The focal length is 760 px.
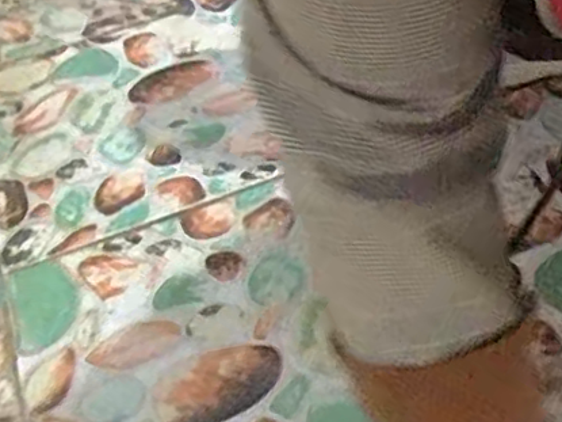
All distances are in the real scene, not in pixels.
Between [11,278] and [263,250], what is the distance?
18.9 cm

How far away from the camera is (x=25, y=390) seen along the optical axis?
0.53 meters

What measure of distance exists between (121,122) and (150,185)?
0.09 meters

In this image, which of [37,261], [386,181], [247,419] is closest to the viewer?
[386,181]

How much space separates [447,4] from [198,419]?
13.55 inches

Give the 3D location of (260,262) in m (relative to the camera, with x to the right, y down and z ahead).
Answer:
(-0.014, 0.038, 0.569)

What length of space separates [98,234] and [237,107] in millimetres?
167

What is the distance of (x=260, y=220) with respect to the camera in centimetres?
59.4

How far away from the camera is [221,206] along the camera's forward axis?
0.61 m

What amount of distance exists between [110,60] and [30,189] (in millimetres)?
170

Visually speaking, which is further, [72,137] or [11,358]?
[72,137]

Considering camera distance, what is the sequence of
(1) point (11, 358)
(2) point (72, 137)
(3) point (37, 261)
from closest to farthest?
(1) point (11, 358) < (3) point (37, 261) < (2) point (72, 137)

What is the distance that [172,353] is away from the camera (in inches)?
20.84

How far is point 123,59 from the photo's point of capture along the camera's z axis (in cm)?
75.3

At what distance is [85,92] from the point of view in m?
0.73

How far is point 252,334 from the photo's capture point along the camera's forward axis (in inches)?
20.97

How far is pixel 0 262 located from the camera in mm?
603

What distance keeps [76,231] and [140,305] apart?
0.10 metres

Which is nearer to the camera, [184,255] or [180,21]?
[184,255]

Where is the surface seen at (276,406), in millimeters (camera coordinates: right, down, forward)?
(-2, 124, 494)

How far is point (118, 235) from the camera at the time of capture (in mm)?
607

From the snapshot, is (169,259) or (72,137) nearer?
(169,259)

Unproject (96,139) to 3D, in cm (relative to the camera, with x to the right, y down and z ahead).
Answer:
(-16.1, -6.3, 68.4)
